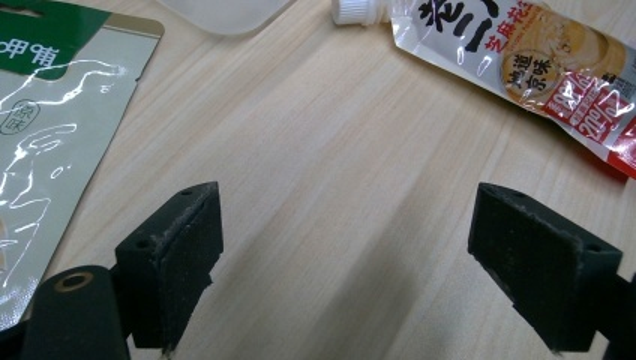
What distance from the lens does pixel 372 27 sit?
0.569 ft

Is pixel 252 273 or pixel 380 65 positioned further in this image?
pixel 380 65

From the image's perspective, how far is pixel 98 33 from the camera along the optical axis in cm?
15.2

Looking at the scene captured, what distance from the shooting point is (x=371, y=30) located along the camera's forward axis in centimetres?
17.2

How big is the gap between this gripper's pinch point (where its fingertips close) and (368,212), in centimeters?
2.0

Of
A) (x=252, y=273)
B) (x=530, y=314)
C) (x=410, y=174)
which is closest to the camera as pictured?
(x=530, y=314)

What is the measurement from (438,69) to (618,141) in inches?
3.30

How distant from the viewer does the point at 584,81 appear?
0.147 metres

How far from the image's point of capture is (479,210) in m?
0.092

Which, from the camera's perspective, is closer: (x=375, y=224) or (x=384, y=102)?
(x=375, y=224)

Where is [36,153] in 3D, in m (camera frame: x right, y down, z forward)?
(-0.109, -0.010, 0.125)

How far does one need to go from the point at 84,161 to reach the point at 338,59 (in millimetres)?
120

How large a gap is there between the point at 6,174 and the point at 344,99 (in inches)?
5.37

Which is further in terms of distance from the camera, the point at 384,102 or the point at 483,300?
the point at 384,102

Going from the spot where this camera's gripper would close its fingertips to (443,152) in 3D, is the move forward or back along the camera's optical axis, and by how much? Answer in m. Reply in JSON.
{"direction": "forward", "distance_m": 0.031}

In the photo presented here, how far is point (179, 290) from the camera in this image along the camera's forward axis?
0.226ft

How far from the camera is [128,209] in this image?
12.1cm

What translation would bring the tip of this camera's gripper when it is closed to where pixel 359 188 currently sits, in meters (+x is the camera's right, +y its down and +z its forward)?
(0.007, -0.004, 0.020)

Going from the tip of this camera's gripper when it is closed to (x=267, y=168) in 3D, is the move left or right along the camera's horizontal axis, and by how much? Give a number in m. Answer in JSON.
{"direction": "left", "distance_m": 0.030}

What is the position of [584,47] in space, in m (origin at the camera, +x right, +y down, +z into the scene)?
(0.125, -0.063, 0.152)

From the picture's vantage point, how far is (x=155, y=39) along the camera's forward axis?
0.155 metres

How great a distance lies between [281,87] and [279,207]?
59mm

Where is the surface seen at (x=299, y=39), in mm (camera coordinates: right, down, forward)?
(-10, -71, 165)

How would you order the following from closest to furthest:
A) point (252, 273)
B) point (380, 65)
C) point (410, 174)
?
point (252, 273) → point (410, 174) → point (380, 65)

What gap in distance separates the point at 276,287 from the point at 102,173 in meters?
0.081

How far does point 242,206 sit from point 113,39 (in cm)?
10.5

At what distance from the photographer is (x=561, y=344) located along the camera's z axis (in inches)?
2.64
